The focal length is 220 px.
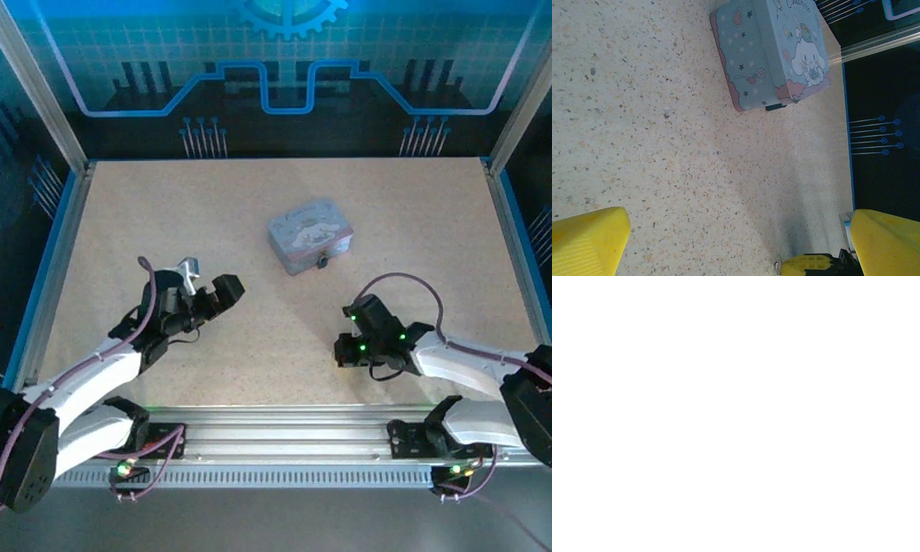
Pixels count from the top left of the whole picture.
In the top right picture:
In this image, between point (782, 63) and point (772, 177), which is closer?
point (782, 63)

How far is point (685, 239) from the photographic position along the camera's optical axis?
20.1 cm

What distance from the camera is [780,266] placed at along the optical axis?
31.8 cm

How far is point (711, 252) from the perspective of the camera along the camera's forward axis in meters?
0.22

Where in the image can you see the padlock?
[776,106]

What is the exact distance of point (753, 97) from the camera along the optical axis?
0.840 ft

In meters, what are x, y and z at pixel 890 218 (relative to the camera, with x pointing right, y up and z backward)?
(0.056, -0.029, -0.080)

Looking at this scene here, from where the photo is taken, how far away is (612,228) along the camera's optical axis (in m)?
0.08

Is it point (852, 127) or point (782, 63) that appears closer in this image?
point (782, 63)

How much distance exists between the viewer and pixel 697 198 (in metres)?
0.22

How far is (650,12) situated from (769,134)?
0.21 metres

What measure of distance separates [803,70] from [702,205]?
0.631 ft

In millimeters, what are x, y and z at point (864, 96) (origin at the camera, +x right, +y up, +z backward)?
(443, 141, -769)

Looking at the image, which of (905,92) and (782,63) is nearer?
(782,63)

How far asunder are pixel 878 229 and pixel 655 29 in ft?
0.71

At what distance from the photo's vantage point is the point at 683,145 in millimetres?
211

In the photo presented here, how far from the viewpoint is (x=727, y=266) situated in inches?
9.33

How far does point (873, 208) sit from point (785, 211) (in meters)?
0.49
